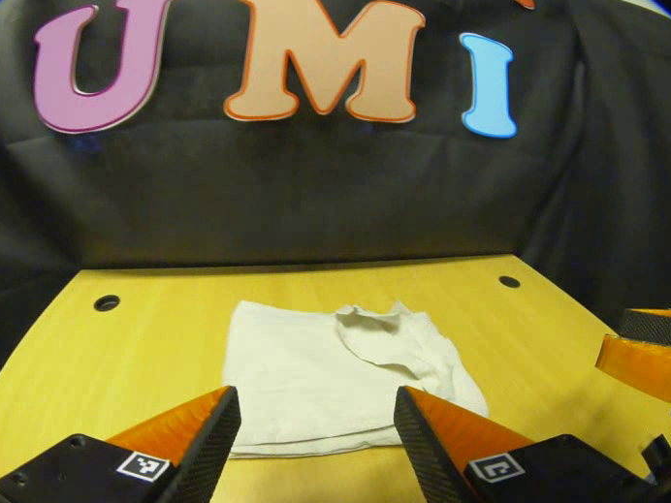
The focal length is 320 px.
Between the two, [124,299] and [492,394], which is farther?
[124,299]

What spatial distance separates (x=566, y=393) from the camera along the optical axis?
0.995ft

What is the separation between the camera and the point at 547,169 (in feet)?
1.967

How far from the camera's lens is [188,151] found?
431mm

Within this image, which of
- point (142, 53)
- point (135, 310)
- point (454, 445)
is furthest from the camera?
point (135, 310)

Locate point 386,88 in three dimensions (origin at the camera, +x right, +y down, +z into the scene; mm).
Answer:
(86, -304, 442)

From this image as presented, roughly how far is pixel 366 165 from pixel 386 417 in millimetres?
436

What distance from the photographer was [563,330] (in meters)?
0.425

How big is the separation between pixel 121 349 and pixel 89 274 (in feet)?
0.935

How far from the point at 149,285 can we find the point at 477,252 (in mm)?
722

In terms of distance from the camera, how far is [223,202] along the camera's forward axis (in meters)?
0.498

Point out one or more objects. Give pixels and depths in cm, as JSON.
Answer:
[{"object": "folded trousers", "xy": [337, 376], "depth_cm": 37.3}, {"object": "table", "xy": [536, 333], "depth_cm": 42.8}]

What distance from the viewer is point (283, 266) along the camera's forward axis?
0.619 metres

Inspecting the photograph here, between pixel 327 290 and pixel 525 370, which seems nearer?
pixel 525 370

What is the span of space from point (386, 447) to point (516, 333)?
0.311m

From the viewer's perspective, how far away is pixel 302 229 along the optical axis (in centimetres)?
56.2

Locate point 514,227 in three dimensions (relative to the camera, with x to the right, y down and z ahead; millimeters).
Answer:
(439, -70, 670)

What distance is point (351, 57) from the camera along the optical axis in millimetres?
400
